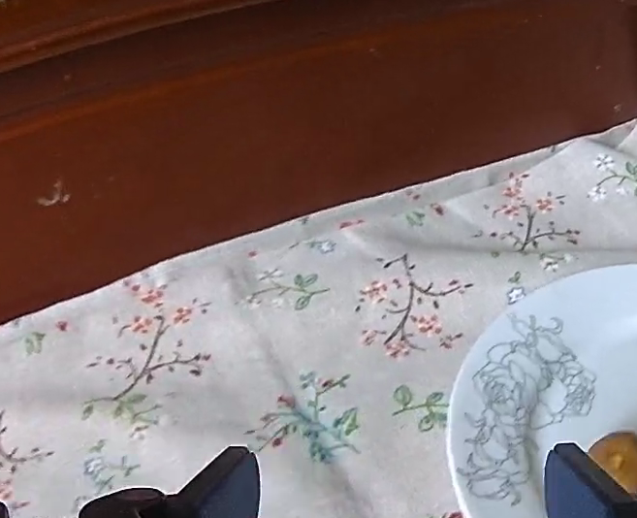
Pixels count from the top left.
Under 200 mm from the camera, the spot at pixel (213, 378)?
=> no
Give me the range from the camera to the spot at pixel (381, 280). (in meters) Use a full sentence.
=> The spot at pixel (381, 280) sits 0.339 m from the camera.
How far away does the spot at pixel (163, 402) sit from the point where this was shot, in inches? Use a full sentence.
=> In this image, the depth of the spot at pixel (163, 402) is roughly 11.9 in.
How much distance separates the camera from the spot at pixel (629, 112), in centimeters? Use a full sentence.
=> The spot at pixel (629, 112) lies at roughly 41.2 cm from the camera.
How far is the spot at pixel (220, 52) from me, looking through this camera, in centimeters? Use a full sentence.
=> The distance between the lens and the spot at pixel (220, 52) is 30.2 cm.
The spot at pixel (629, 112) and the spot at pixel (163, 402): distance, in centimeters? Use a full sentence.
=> The straight-line distance between the spot at pixel (629, 112) and the spot at pixel (163, 402) is 32.0 cm.
